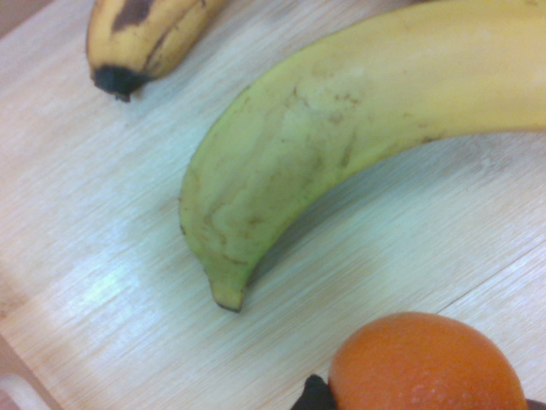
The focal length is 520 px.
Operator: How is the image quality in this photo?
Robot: The photo is a little soft and grainy, with a pale glare on the wood at the left.
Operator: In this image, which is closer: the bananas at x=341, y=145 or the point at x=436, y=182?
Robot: bananas at x=341, y=145
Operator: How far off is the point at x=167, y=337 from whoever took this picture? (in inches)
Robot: 7.2
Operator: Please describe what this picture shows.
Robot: A greenish-yellow banana-shaped fruit, the tip of a browner banana and an orange citrus fruit are on a pale wooden surface.
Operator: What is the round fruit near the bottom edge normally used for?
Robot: It is normally peeled and eaten, or squeezed for juice.
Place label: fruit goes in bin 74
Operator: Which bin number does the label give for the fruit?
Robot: Bin 74
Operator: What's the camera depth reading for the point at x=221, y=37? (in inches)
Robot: 6.9
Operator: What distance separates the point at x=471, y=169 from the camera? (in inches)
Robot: 7.1
